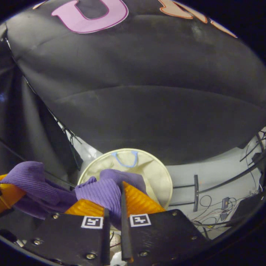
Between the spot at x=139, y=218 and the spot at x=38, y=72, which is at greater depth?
spot at x=38, y=72
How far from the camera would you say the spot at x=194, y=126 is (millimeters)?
512
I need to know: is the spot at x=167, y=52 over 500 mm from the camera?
no
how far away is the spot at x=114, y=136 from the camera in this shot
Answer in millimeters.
594
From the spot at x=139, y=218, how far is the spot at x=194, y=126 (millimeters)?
544
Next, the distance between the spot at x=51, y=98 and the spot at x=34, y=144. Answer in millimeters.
271
